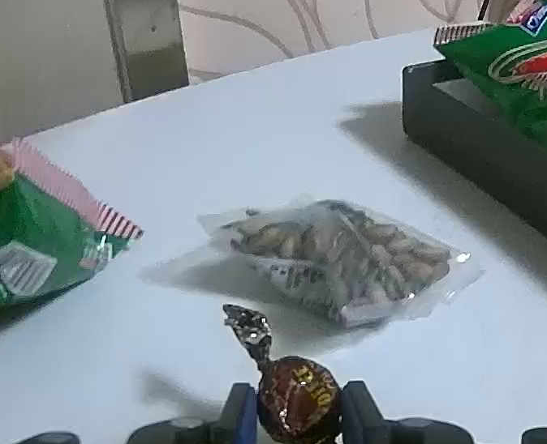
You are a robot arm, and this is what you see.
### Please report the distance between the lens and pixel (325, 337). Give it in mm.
around 223 mm

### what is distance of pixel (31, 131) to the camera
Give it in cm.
around 47.5 cm

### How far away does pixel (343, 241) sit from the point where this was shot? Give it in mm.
around 220 mm

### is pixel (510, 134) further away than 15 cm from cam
yep

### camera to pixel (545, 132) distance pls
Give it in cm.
around 30.8 cm

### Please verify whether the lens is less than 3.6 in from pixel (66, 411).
nope

